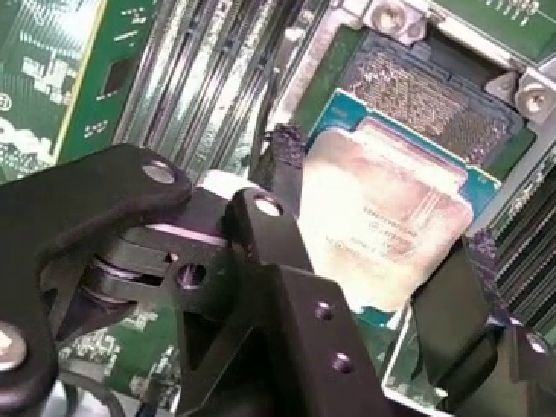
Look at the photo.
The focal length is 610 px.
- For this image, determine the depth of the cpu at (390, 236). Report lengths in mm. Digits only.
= 143
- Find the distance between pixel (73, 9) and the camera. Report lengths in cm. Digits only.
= 17.2
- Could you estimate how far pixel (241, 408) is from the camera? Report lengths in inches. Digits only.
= 2.8
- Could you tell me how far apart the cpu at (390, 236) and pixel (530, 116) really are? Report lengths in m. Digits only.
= 0.058
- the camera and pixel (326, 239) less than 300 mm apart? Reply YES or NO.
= YES
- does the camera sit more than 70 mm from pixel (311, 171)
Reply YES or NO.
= YES
